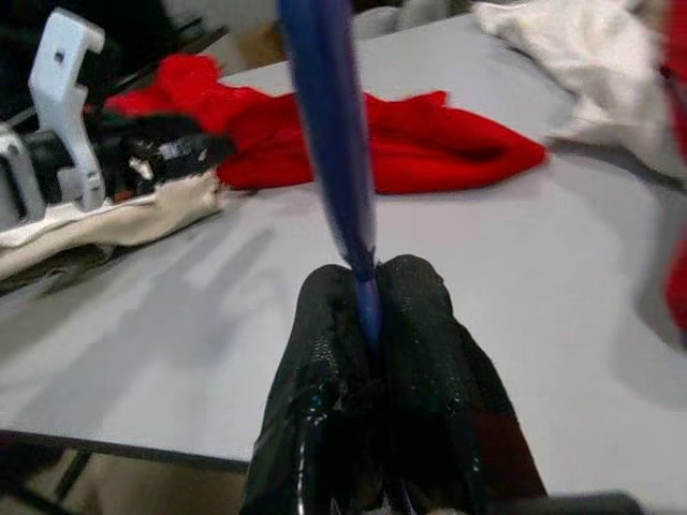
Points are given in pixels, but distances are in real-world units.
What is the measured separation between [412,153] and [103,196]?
0.22 m

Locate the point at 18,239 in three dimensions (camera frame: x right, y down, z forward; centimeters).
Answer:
(-28.3, -1.3, 38.0)

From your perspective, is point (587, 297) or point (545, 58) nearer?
point (587, 297)

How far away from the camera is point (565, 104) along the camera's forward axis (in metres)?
0.36

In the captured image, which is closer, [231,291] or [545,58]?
[231,291]

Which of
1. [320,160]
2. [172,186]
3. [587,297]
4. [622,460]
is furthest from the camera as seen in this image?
[172,186]

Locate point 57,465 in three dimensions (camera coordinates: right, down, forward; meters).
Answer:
(-0.686, 0.508, 1.049)

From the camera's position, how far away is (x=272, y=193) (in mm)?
392

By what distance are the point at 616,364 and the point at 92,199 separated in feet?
1.01

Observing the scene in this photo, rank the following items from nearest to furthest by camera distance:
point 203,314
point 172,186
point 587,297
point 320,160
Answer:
point 320,160
point 587,297
point 203,314
point 172,186

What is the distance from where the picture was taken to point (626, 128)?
10.39 inches

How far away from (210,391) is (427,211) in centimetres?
18.1

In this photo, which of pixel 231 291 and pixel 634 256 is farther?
pixel 231 291

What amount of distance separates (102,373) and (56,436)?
4.0 cm

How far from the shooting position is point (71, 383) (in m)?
0.27

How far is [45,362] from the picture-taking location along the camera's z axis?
293 mm

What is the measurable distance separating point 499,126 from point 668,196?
109 millimetres

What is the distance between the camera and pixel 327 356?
64mm

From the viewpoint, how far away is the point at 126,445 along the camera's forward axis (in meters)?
0.22

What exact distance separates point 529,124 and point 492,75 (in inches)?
5.22

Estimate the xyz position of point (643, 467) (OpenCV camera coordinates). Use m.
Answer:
(0.105, 0.075, 0.153)

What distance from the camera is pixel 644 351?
0.604 feet

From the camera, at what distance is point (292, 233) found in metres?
0.33
